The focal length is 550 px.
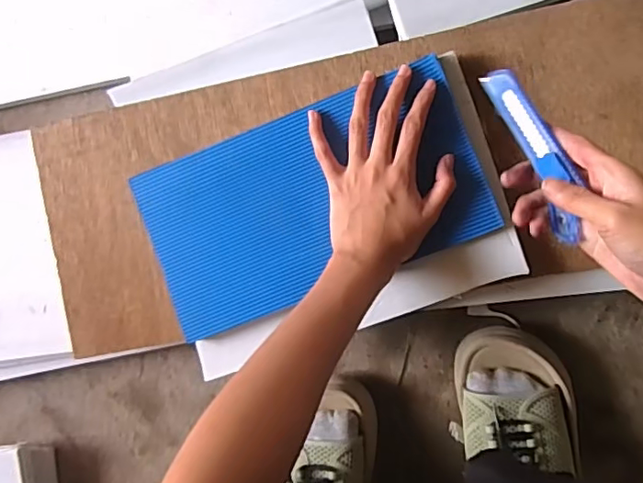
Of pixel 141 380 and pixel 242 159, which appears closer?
pixel 242 159

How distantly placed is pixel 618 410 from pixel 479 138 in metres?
0.31

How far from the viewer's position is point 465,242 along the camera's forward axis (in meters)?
0.45

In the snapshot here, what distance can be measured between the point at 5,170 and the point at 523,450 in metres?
0.54

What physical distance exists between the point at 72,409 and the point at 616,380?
1.861ft

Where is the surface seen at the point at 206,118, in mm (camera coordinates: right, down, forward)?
(-105, -114, 503)

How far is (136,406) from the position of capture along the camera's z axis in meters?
0.63

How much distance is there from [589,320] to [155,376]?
0.45 m

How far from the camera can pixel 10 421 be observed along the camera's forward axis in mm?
661

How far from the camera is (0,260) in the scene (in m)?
0.57

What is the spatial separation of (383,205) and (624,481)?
374mm

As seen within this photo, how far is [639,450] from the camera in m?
0.54

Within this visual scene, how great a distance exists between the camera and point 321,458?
1.752 feet

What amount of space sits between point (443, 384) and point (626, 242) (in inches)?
11.81

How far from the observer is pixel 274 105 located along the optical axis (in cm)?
49.3

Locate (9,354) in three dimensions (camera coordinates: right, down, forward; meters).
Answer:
(-0.296, 0.104, 0.564)

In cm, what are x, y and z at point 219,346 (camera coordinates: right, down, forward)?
(-8.7, 8.8, 50.1)

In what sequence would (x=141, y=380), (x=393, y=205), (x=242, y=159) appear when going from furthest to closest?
(x=141, y=380) → (x=242, y=159) → (x=393, y=205)

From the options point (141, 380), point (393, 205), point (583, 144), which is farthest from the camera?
point (141, 380)

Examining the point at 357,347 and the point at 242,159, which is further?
the point at 357,347

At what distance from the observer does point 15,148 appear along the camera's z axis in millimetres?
540

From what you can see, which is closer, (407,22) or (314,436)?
(407,22)

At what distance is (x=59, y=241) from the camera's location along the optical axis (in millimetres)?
540
